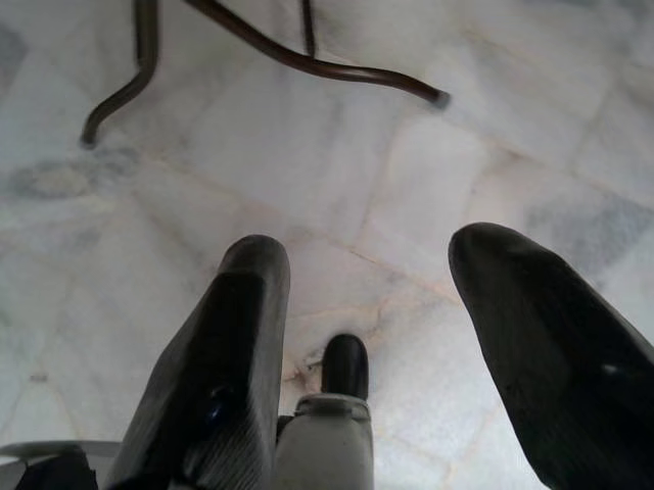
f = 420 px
Camera distance of the spot at (60, 125)?
a. 77.8 centimeters b. 110.8 centimeters
a

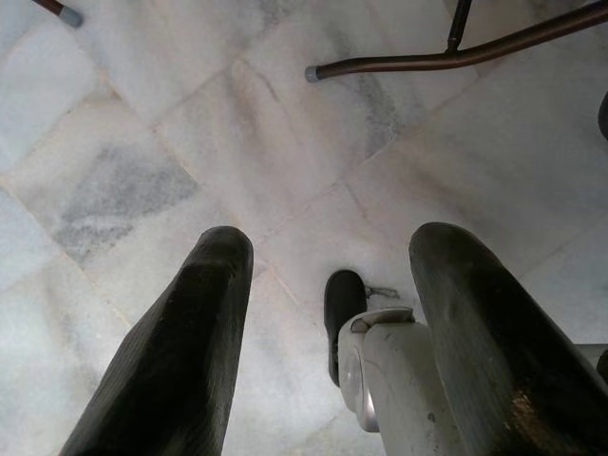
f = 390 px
Camera distance of the spot at (178, 154)?
a. 65.1 centimeters b. 38.4 centimeters
a

